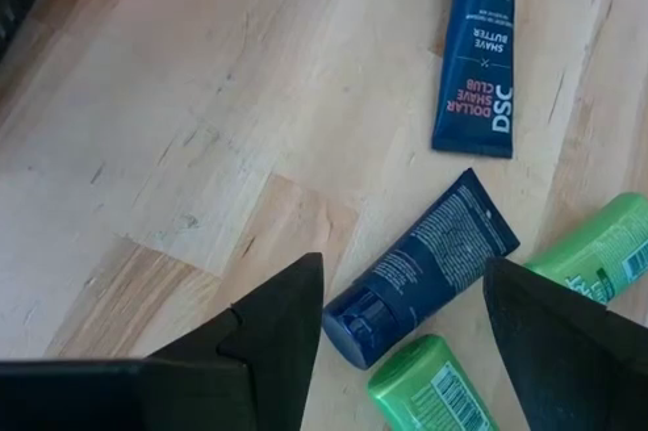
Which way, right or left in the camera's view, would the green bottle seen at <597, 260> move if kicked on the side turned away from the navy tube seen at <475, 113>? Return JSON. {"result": "left"}
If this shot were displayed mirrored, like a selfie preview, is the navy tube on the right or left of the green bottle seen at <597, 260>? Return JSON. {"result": "right"}
